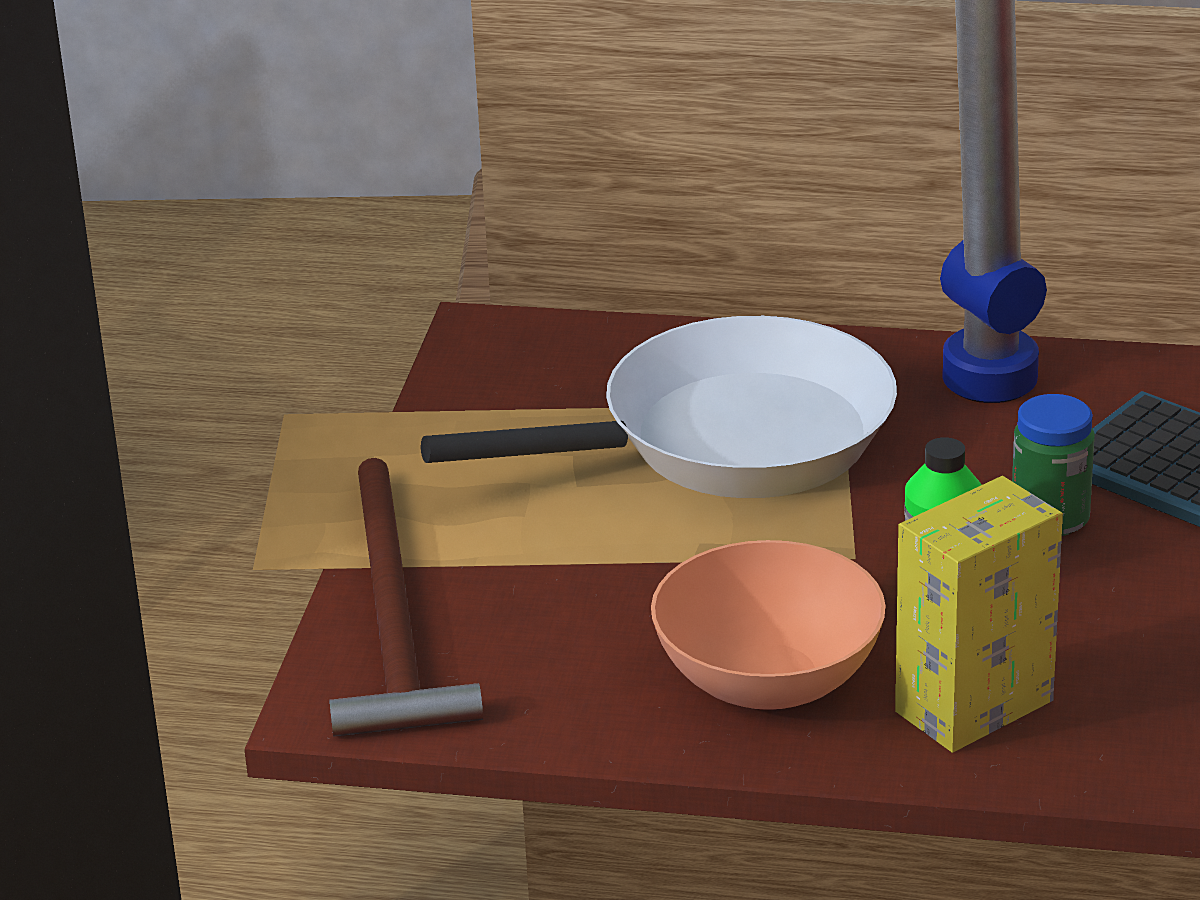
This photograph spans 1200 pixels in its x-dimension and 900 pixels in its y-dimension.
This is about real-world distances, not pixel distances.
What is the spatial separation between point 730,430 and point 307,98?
2.438 m

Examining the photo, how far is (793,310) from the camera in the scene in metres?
3.042

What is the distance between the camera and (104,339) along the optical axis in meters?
4.671

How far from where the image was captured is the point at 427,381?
2.714 m

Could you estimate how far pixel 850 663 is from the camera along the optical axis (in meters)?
2.257

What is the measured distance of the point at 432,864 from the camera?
142.92 inches

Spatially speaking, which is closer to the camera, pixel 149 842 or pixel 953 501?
pixel 953 501

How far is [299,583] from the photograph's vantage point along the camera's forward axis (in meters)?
4.118

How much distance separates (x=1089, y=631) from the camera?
2.372 metres

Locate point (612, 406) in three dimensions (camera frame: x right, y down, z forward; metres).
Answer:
(0.010, -0.036, 2.582)

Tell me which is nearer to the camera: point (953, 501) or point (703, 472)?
point (953, 501)

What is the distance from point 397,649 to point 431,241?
102.05 inches

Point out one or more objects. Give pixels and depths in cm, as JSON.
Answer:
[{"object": "pan", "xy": [724, 408], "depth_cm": 265.1}, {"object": "box", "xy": [977, 612], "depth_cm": 220.1}]

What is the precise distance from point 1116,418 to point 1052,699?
37.1 cm

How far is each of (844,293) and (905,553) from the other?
0.839 metres

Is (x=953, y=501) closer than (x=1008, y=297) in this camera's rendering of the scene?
Yes

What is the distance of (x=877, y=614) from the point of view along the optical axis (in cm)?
230.8

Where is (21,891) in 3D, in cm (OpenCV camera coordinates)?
(-51.8, 39.5, 281.3)
